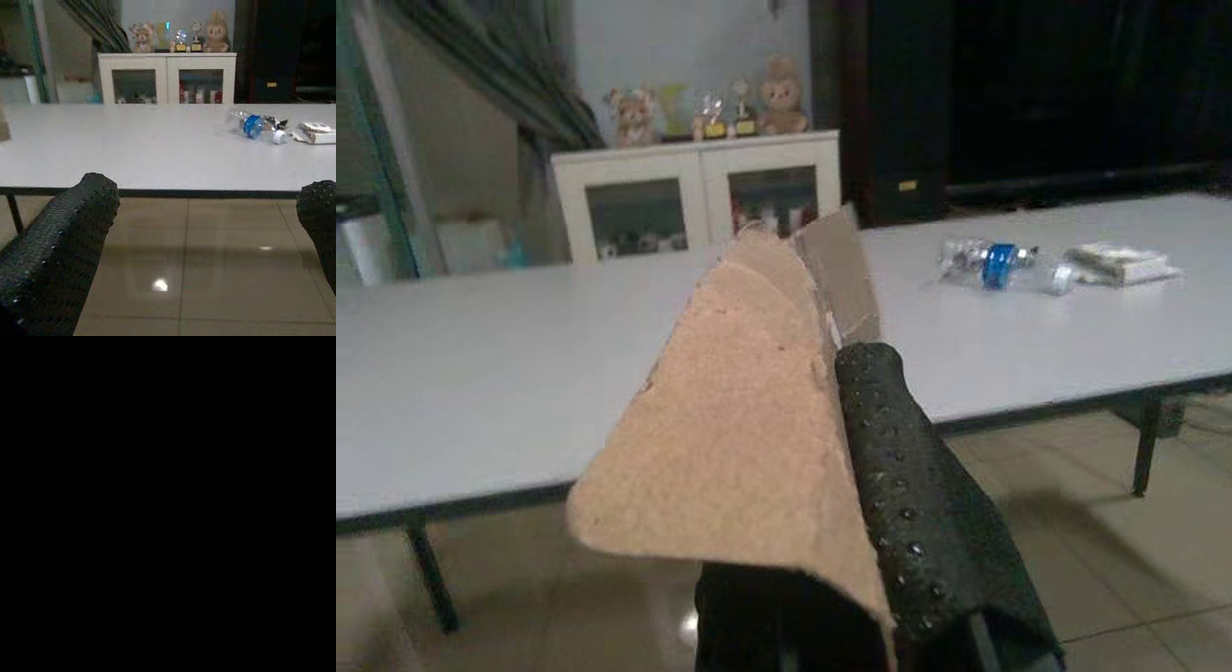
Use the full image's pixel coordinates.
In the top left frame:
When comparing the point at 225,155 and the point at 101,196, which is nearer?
the point at 101,196

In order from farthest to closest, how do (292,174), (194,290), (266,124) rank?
(194,290) → (266,124) → (292,174)

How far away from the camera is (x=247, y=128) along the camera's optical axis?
1.989 ft

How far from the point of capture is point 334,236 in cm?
8.0

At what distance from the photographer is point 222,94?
1409 millimetres

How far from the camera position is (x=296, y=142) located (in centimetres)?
58.0

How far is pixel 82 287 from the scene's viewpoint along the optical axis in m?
0.076

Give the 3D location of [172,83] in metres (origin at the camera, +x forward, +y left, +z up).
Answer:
(1.413, -0.022, 0.420)

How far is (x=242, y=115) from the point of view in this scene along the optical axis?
0.629 m

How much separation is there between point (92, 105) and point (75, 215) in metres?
1.015

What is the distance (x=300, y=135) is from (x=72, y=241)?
0.625 meters

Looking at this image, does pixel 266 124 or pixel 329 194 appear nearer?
pixel 329 194

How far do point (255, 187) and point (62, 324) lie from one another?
366 mm

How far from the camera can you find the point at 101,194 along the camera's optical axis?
0.303 ft

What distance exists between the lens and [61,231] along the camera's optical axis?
0.223 ft

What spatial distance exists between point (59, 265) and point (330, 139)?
617 millimetres

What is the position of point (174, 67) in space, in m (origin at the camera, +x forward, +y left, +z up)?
(1.383, -0.032, 0.490)

